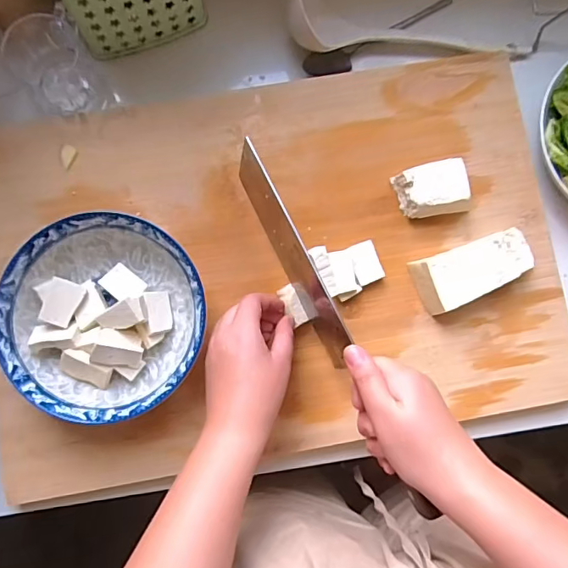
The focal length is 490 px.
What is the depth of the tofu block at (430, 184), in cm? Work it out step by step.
Edges: (397, 198), (469, 182)
Physical size ≈ 7.2 cm
Size in the image = √((469 − 397)² + (198 − 182)²) = 74 px
Distance from the camera = focal length × physical size ÷ size in the image = 490 × 7.2 ÷ 74 = 47.7 cm
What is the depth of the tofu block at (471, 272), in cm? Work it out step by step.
Edges: (417, 291), (531, 251)
Physical size ≈ 11.8 cm
Size in the image = √((531 − 417)² + (291 − 251)²) = 121 px
Distance from the camera = focal length × physical size ÷ size in the image = 490 × 11.8 ÷ 121 = 47.8 cm
